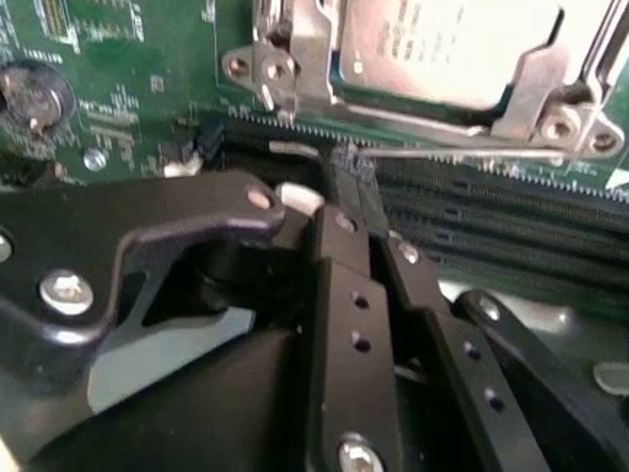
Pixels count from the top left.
Operator: Measure how far point (392, 105) and the lowered cpu cover at (301, 16) are from each other. Give it in cm.
Robot: 3
Operator: What distance is there between point (278, 333) and point (276, 76) (cm)?
Robot: 8
Operator: How distant is point (127, 202) from point (581, 98) (cm)?
Robot: 10
Operator: Depth reading at the lowered cpu cover at (301, 16) (cm)?
Robot: 13
Operator: From this vantage point, how far off is point (374, 307) (cm)?
Robot: 9
Operator: Which is the far one, point (208, 285) or point (581, 98)?
Robot: point (581, 98)
Operator: How far are point (374, 307) and point (208, 285) from each other (cm)?
Robot: 3
Operator: depth of point (392, 105)
Give it in cm.
Robot: 14
